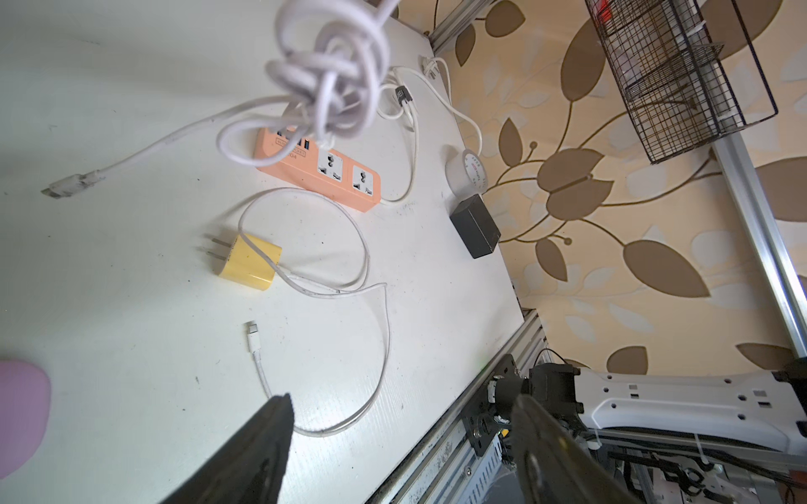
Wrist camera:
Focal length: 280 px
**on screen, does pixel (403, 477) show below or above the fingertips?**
below

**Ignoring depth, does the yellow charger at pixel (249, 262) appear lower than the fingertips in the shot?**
no

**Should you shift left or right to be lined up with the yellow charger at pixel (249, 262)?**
left

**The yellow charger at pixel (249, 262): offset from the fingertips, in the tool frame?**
left 0.140m, then down 0.037m, then forward 0.164m

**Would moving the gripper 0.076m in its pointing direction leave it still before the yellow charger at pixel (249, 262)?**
yes

